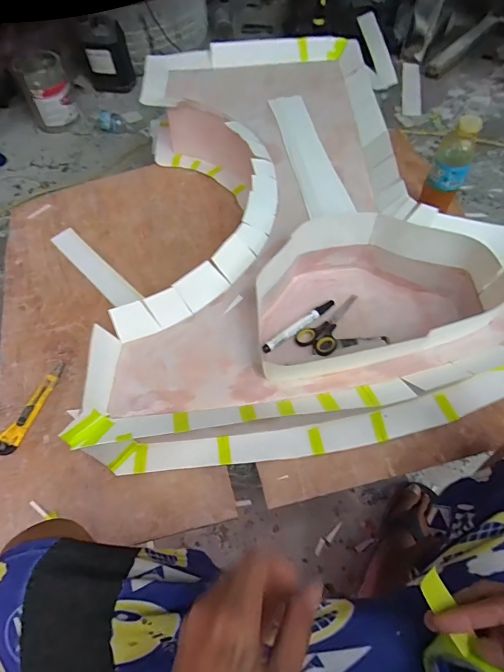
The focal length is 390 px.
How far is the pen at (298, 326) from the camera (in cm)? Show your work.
Opposite edges: (263, 352), (334, 301)
Physical span parallel to the image plane ~ 14.1 cm
Span in the image = sqrt((334 - 263)**2 + (352 - 301)**2) = 87 px
Distance = focal length * physical span / span in the image = 390 * 14.1 / 87 = 63.2 cm
